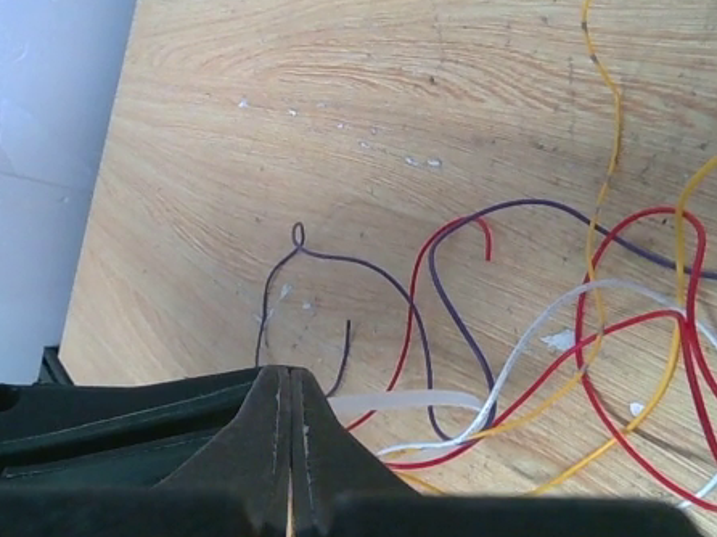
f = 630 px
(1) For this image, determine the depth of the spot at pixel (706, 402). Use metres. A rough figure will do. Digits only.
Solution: 0.20
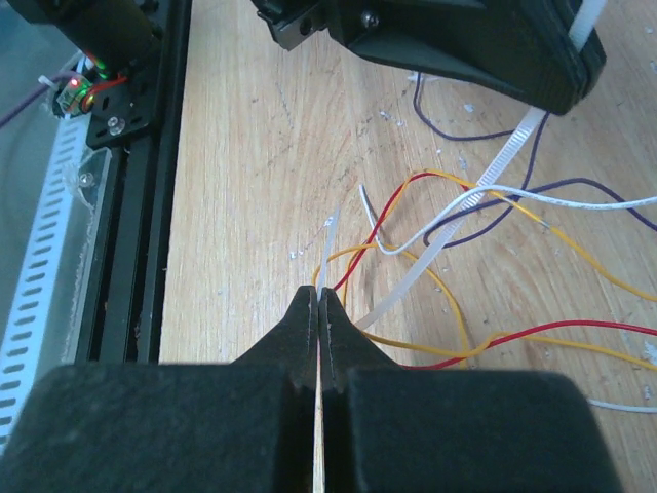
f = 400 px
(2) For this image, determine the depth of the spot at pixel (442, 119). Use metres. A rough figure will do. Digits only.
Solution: 0.24
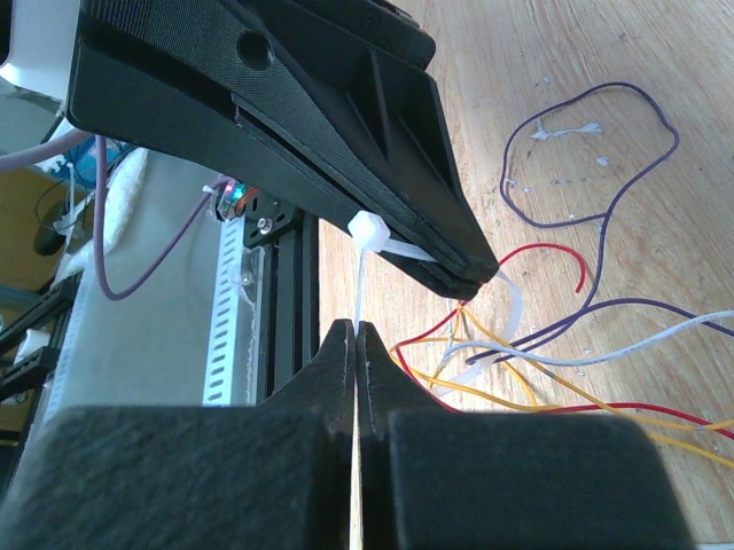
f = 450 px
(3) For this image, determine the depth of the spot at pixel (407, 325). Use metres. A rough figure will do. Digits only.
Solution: 0.28
